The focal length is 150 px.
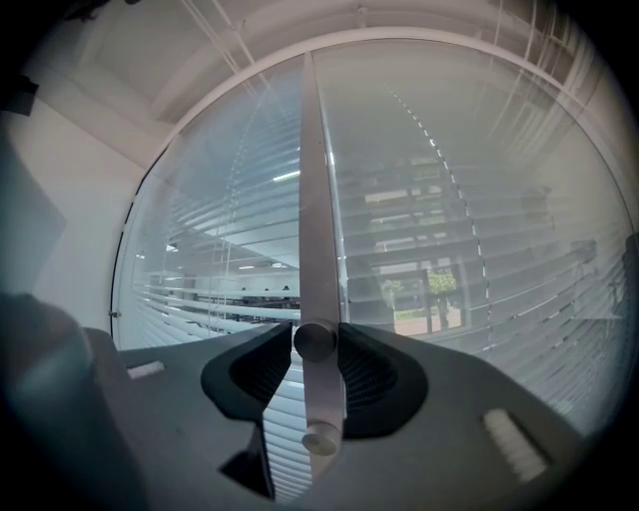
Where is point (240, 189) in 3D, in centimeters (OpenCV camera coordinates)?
(-13.4, -10.9, 24.2)

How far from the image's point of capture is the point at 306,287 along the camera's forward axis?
4.39 inches

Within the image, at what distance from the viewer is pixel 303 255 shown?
117 mm

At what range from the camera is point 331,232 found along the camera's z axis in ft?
0.38

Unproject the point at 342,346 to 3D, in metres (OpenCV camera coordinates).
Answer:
(0.018, 0.063, 0.088)

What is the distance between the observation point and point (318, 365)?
9.7cm

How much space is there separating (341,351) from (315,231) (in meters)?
0.09

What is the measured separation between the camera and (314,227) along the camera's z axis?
120mm

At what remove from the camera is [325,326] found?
0.10 m

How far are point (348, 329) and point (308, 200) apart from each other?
0.10 m

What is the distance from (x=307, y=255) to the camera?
0.12 meters

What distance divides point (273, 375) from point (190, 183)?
503 mm

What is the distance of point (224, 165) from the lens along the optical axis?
289 mm

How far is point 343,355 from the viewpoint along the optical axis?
0.09m

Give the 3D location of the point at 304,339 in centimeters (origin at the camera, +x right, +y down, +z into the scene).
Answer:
(-0.8, 6.3, 9.7)

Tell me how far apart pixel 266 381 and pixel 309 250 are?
92 millimetres
